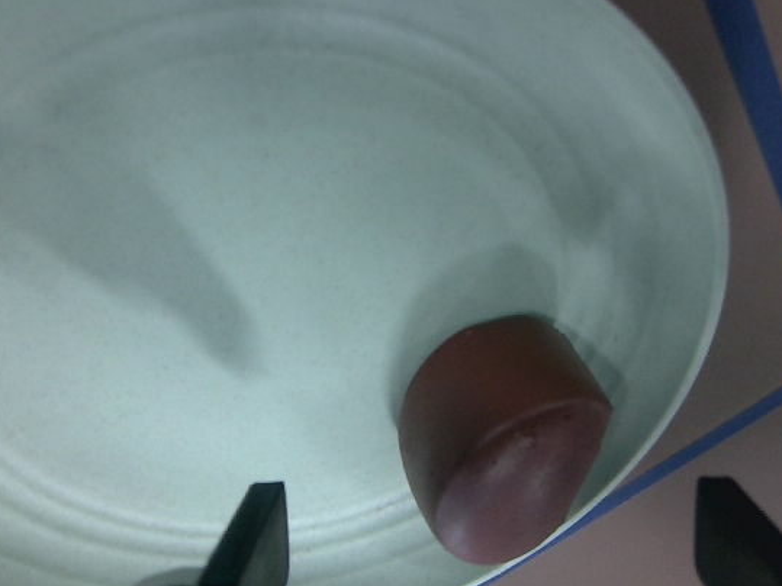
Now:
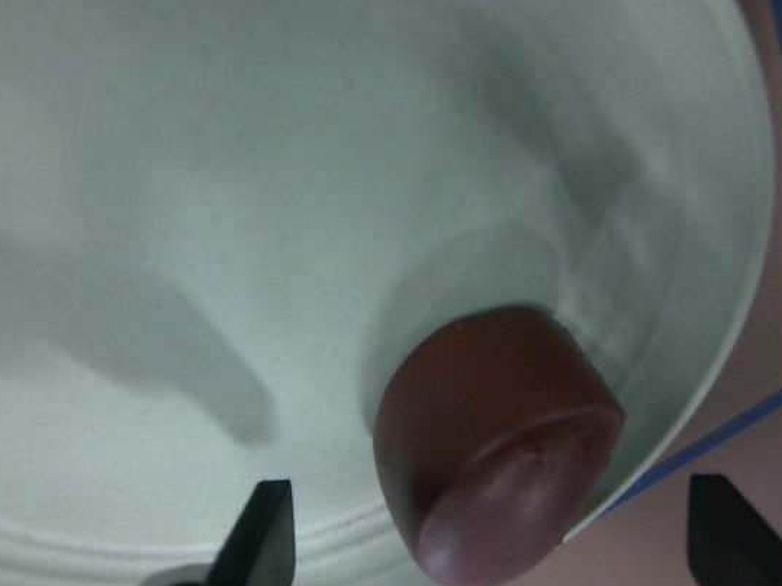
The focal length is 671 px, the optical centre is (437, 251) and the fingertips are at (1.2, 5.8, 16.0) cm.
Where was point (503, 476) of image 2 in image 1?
[505, 458]
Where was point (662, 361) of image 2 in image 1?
[649, 363]
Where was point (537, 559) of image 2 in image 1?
[543, 535]
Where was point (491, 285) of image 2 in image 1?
[497, 297]
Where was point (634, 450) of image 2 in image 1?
[630, 441]
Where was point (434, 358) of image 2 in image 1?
[448, 360]
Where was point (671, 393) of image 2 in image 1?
[658, 390]
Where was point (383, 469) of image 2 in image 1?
[406, 454]
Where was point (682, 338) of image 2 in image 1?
[665, 342]
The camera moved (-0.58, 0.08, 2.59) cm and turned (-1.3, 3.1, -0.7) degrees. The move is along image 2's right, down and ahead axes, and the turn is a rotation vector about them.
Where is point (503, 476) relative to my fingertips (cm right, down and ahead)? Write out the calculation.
Same point in image 1: (505, 458)
Lens distortion: small
Corrected for the turn = (505, 458) rotated by (1.3, -3.1, 0.7) degrees = (466, 441)
Shift in x = 466 - 503 = -37 px
Pixels from centre = 466 - 437 = 29 px
Depth = (focal length * move right - pixels from centre * move ahead) / shift = (671 * (-0.58) - 29 * 2.59) / (-37) = (-389.18 - 75.11) / (-37) = -464.29 / (-37) = 12.5 cm
Right of the camera = (x - centre x) * depth / focal length = (503 - 437) * 12.5 / 671 = 1.2 cm
Down from the camera = (y - centre y) * depth / focal length = (476 - 251) * 12.5 / 671 = 4.2 cm
Offset = (right, down, depth) - fingertips = (1.2, 4.2, 12.5) - (1.2, 5.8, 16.0) = (0.0, -1.6, -3.5) cm
Would the fingertips close on that exact spot? no
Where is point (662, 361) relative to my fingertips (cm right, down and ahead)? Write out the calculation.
Same point in image 1: (649, 363)
Lens distortion: small
Corrected for the turn = (649, 363) rotated by (1.3, -3.1, 0.7) degrees = (608, 348)
Shift in x = 608 - 662 = -54 px
Pixels from centre = 608 - 437 = 171 px
Depth = (focal length * move right - pixels from centre * move ahead) / shift = (671 * (-0.58) - 171 * 2.59) / (-54) = (-389.18 - 442.89) / (-54) = -832.07 / (-54) = 15.4 cm
Right of the camera = (x - centre x) * depth / focal length = (662 - 437) * 15.4 / 671 = 5.2 cm
Down from the camera = (y - centre y) * depth / focal length = (361 - 251) * 15.4 / 671 = 2.5 cm
Offset = (right, down, depth) - fingertips = (5.2, 2.5, 15.4) - (1.2, 5.8, 16.0) = (4.0, -3.3, -0.6) cm
Would the fingertips close on that exact spot? no
